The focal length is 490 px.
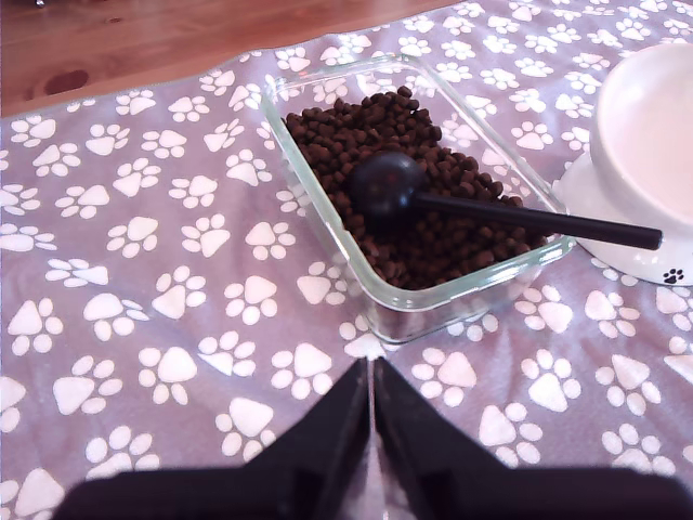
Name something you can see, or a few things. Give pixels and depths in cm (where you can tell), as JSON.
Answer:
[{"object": "spoon", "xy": [466, 207], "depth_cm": 25.5}, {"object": "kibble", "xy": [433, 244], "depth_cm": 26.9}, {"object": "dish", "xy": [433, 309]}, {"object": "bowl", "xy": [650, 142], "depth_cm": 32.1}, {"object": "cloth", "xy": [164, 326], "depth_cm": 26.7}]

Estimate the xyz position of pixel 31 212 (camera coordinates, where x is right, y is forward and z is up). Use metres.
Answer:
(-0.205, 0.314, 0.034)

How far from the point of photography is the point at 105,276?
0.942 ft

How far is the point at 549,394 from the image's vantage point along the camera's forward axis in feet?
0.850

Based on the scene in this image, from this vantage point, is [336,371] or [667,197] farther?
[667,197]

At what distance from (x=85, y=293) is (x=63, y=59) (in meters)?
0.270

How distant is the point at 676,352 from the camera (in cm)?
27.7

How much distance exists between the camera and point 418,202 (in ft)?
0.875

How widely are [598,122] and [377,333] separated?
0.587 feet

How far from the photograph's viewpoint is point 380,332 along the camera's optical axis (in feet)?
0.869

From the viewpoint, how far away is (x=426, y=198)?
0.869ft

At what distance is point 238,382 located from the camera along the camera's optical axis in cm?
25.2

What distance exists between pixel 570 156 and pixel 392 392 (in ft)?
1.097

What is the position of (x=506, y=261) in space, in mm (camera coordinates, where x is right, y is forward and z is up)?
(73, 234, 2)

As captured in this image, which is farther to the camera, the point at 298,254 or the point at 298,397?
the point at 298,254

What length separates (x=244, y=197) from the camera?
33.4 cm

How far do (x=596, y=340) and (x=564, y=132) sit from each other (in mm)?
193

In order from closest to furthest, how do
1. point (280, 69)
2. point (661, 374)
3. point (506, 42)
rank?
point (661, 374) < point (280, 69) < point (506, 42)
